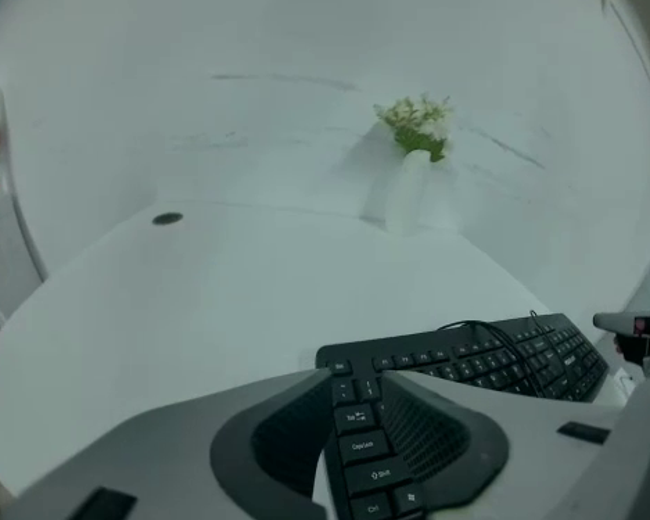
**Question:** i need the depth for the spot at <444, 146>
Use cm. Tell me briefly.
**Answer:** From the lens, the spot at <444, 146> is about 37.7 centimeters away.

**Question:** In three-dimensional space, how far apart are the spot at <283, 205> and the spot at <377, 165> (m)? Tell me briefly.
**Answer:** The straight-line distance between the spot at <283, 205> and the spot at <377, 165> is 0.261 meters.

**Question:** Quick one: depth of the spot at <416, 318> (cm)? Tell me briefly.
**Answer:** The estimated depth of the spot at <416, 318> from the camera is 26.3 centimeters.

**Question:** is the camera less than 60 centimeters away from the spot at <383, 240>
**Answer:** Yes.

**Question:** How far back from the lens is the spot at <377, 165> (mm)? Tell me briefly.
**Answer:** The spot at <377, 165> has a depth from the camera of 489 millimeters.

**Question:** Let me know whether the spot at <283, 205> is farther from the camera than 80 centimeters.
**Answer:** No.

